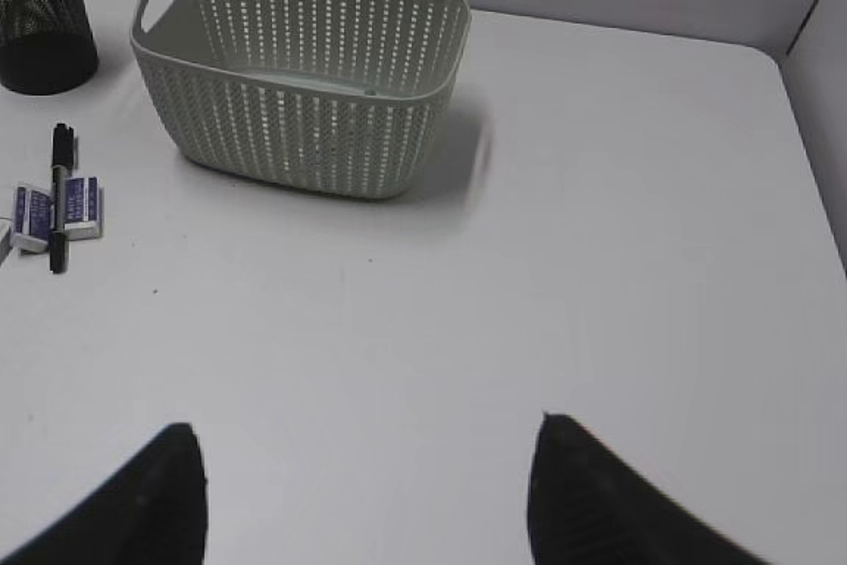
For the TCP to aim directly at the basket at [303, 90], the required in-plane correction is 3.3 cm left and 2.5 cm up.
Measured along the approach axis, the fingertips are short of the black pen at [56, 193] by 37.1 cm.
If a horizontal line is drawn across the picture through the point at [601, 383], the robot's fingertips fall below it.
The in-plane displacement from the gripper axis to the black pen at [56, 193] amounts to 19.8 cm left and 4.3 cm down.
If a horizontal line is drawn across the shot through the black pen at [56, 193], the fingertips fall below it.
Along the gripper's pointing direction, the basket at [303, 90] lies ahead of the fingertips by 33.7 cm.
